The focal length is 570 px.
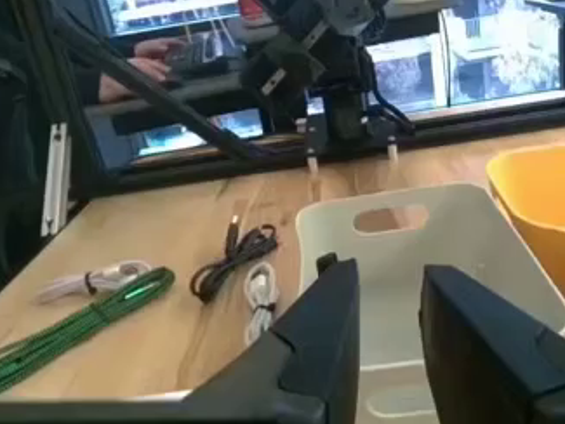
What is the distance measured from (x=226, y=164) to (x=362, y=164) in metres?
0.187

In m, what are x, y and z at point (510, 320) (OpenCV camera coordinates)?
(0.032, 0.015, 0.076)

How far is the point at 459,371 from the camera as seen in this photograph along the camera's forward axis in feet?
0.262

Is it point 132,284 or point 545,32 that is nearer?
point 132,284

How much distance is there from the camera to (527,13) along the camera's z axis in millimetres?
3106

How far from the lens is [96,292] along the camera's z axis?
1.772 ft

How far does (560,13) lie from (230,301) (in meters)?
2.615

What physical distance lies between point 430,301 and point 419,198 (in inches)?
12.48

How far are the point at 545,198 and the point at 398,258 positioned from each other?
0.475 ft

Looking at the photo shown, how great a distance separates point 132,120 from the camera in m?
1.084

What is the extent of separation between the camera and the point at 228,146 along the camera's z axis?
0.784 m

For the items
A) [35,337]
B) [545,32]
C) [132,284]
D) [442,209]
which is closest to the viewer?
[442,209]

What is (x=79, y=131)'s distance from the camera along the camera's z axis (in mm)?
781

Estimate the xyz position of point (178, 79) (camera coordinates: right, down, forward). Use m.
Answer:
(-0.213, -0.277, 1.190)

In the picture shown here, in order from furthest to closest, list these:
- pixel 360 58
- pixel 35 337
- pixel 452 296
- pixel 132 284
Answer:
pixel 360 58 → pixel 132 284 → pixel 35 337 → pixel 452 296

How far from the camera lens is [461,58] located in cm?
323.8

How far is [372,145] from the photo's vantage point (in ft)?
2.444

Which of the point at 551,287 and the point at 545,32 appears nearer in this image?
the point at 551,287

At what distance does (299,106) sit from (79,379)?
32.1cm

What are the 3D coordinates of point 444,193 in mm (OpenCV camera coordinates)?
(117, -13, 397)

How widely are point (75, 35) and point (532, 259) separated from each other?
0.635 metres

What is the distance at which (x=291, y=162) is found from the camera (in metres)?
0.772

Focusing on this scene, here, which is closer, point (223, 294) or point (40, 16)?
point (223, 294)
